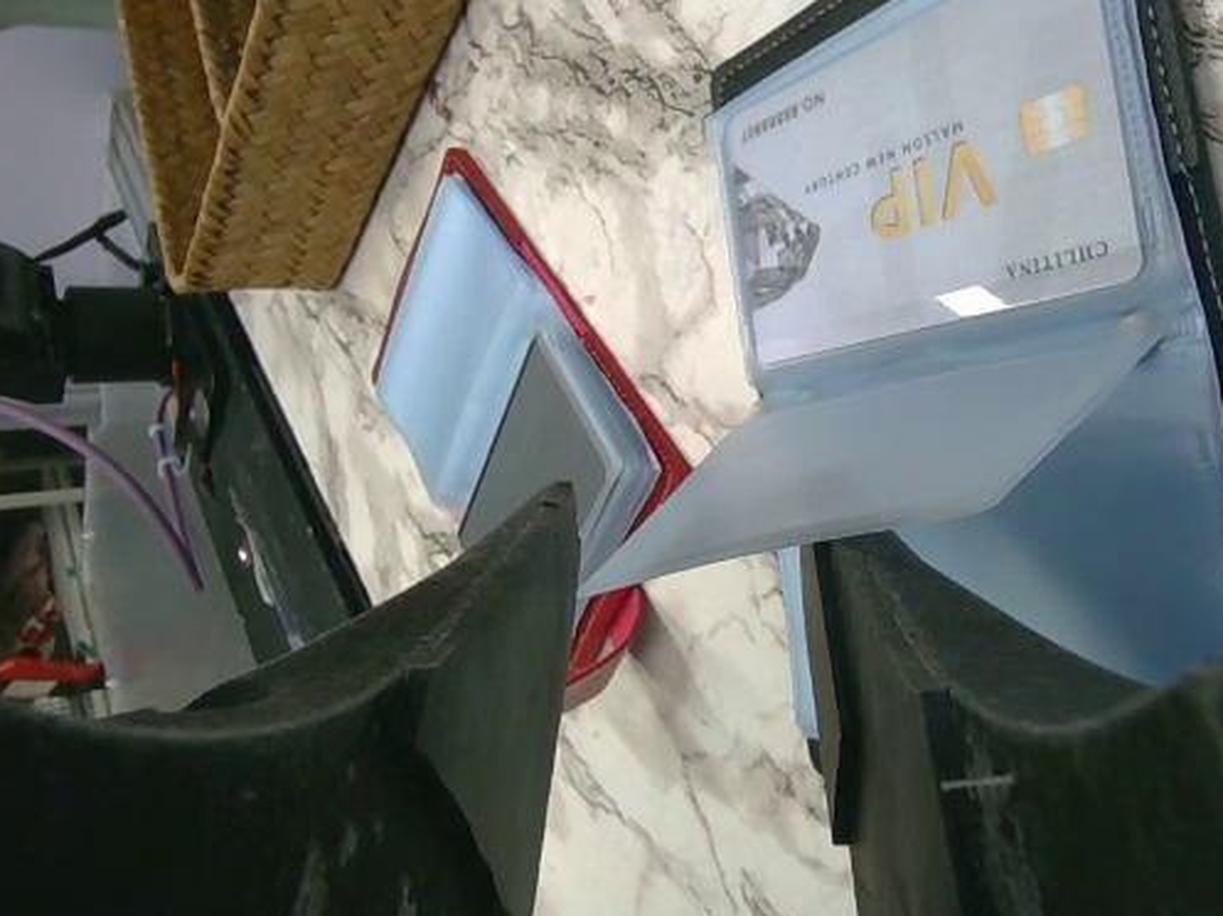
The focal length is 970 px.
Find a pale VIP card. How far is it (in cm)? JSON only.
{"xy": [928, 183], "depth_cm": 16.9}
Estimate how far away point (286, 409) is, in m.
0.490
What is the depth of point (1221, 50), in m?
0.142
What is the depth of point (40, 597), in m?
2.633
